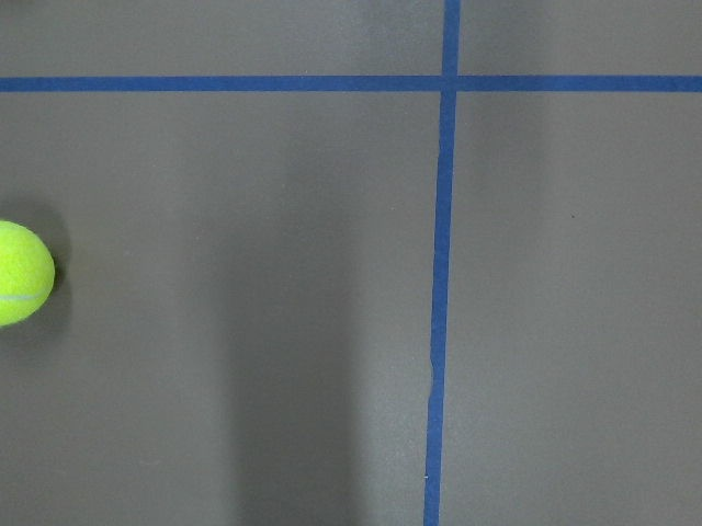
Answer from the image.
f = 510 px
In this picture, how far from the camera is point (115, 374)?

36.0 cm

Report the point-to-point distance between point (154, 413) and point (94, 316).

8.1 cm

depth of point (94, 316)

35.9 cm

